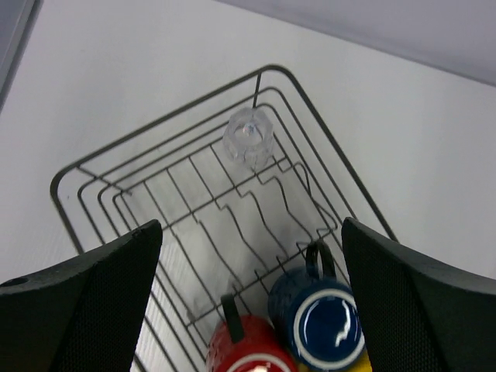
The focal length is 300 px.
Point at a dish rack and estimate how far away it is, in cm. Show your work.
Location: (240, 225)
Edges: (166, 115), (265, 307)
Span in the image = √((265 - 166)² + (307 - 115)²) = 216 px
Real span ≈ 26.5 cm
Distance = focal length · real span / span in the image = 300 · 26.5 / 216 = 36.8 cm
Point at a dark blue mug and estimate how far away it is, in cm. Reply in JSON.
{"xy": [312, 308], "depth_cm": 27.8}
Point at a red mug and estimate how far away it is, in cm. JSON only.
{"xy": [245, 345], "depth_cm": 27.2}
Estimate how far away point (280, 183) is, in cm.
38.8
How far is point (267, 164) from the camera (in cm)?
38.6
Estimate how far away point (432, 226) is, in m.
0.42
